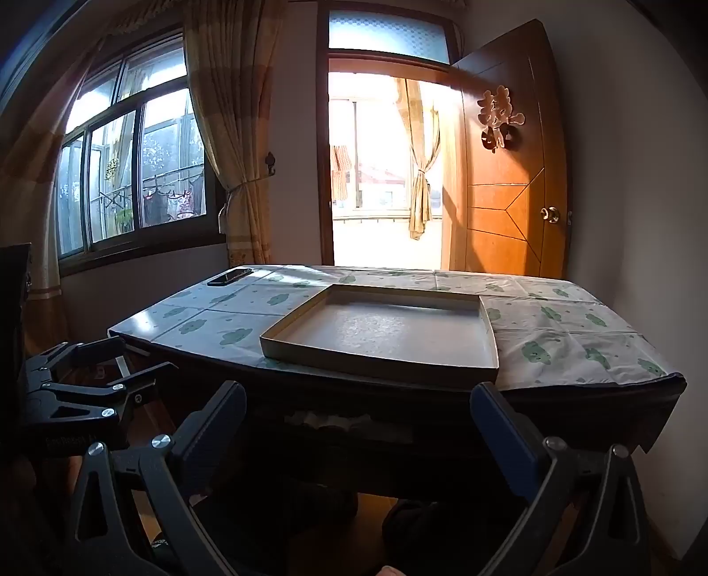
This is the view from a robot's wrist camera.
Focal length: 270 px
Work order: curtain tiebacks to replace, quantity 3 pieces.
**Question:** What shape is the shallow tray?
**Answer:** The shallow tray is rectangular.

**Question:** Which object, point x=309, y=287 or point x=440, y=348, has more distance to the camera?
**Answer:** Point x=309, y=287

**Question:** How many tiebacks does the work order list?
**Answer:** The work order lists 3 pieces.

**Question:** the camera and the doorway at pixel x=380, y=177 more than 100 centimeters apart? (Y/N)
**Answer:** Y

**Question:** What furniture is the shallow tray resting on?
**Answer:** Table

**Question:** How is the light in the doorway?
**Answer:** Very bright and overexposed

